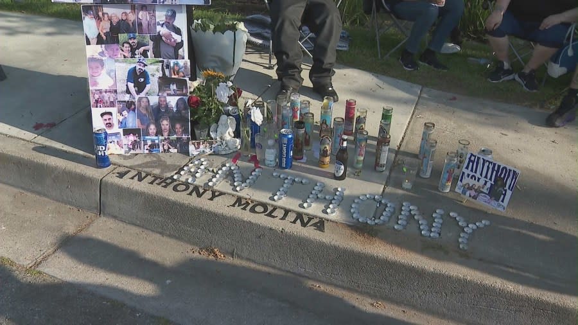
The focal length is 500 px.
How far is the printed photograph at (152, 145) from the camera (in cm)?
356.1
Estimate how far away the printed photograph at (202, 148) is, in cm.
357.6
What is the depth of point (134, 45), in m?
3.342
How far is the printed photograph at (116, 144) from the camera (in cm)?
351.6
